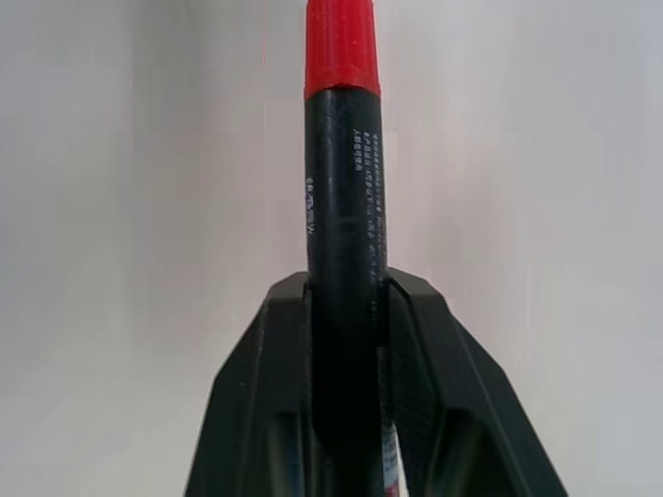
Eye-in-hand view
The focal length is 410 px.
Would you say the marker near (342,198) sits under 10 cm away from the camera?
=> Yes
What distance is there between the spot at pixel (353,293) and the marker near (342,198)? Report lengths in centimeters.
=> Approximately 1.9 cm
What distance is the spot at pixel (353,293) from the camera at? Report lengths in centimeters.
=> Approximately 8.1 cm
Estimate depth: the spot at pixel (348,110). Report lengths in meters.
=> Approximately 0.084 m
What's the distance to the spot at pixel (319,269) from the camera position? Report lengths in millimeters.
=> Approximately 83 mm
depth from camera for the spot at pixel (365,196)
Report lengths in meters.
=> Approximately 0.083 m
